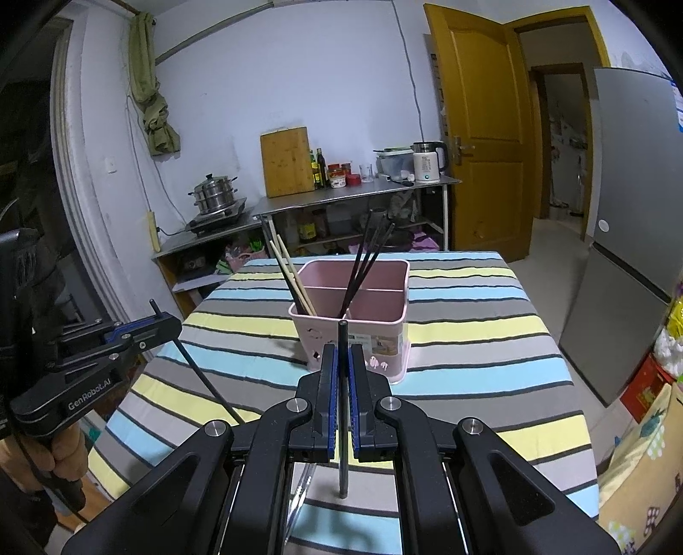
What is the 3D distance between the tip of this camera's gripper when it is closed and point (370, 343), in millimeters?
186

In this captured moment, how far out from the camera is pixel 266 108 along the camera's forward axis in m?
1.375

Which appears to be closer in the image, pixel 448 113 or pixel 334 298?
pixel 334 298

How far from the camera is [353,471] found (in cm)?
23.7

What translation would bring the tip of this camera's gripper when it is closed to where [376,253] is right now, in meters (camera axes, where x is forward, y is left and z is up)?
(0.178, -0.042, 0.076)

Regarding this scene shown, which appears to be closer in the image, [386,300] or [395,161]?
[386,300]

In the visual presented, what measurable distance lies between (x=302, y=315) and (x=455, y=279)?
357 millimetres

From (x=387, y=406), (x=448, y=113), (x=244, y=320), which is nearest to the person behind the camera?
(x=387, y=406)

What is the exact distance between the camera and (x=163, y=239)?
137.5 cm

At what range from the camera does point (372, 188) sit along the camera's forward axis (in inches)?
54.95

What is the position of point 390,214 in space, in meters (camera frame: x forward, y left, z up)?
(1.692, -0.339, 0.481)

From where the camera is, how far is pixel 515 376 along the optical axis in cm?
28.4

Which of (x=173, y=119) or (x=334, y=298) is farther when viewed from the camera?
(x=173, y=119)

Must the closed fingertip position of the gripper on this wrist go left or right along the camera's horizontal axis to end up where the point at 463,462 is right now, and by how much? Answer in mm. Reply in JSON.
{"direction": "right", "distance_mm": 30}

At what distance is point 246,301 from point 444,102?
1559 mm

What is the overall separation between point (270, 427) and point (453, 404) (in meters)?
0.295

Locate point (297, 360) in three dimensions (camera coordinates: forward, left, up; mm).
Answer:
(401, 67, -116)

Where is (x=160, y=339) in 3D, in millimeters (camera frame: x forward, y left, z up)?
(156, 130, -39)

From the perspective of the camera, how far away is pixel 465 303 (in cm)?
44.1

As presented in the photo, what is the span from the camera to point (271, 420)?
6.5 centimetres

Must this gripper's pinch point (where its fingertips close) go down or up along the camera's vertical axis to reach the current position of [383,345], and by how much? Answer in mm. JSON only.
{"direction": "down", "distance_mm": 33}

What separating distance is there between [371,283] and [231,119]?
1.666 meters

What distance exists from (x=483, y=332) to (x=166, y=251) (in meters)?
1.523

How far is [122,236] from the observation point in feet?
3.254

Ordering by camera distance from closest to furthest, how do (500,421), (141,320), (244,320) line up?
(141,320), (500,421), (244,320)

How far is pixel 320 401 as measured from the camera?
0.077m

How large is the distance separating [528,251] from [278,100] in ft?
7.392
